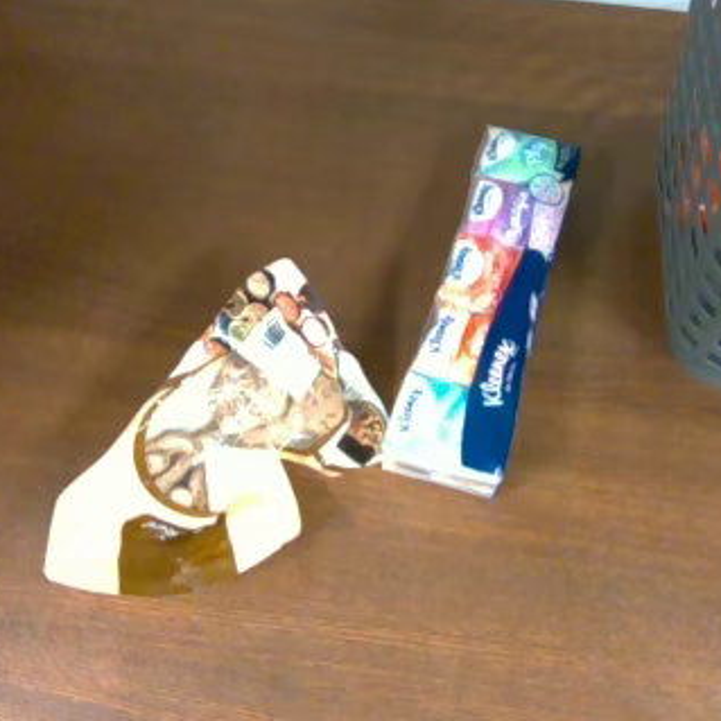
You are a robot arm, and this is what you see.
the snack packet at <455, 407> physical width (centimetres): 7
viewer distance to the snack packet at <455, 407> (centimetres): 44
